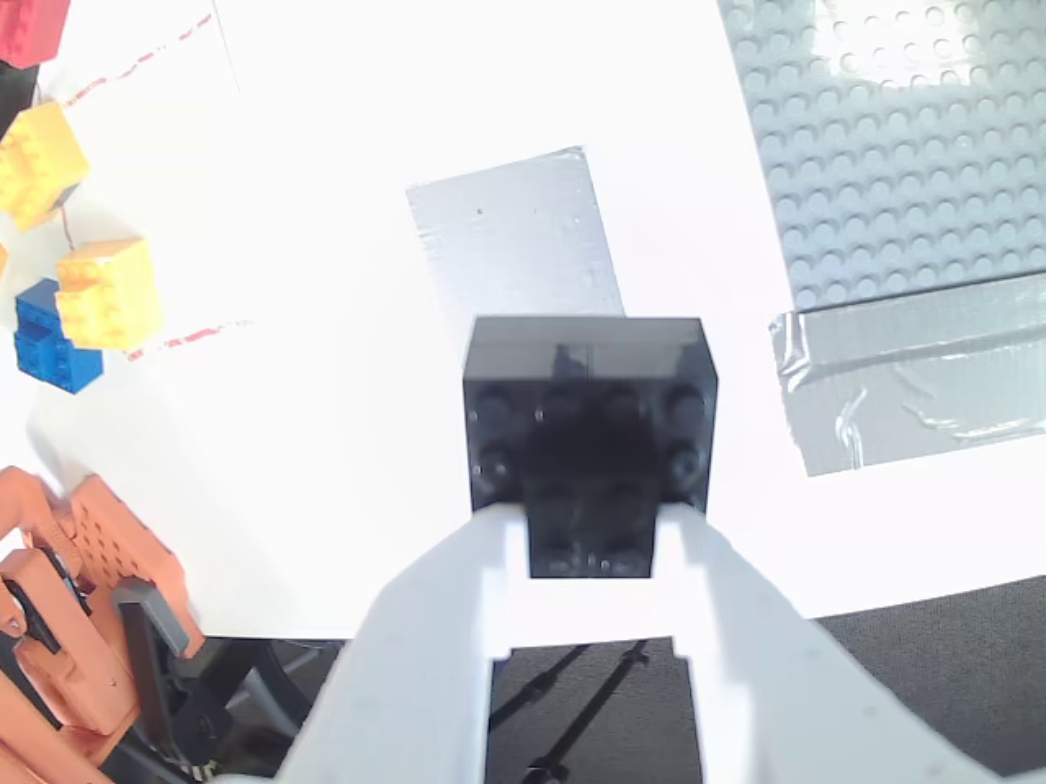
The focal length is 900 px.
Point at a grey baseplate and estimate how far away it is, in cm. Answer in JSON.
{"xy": [899, 147], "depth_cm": 20.0}
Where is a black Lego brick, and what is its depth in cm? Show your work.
Location: (589, 428)
Edge pixels: (468, 447), (711, 447)
Apparent size = 711 - 468 = 243 px
Physical size ~ 3.1 cm
Distance = focal length * physical size / apparent size = 900 * 3.1 / 243 = 11.5 cm
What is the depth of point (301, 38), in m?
0.226
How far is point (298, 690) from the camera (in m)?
0.509
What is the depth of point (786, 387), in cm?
23.6
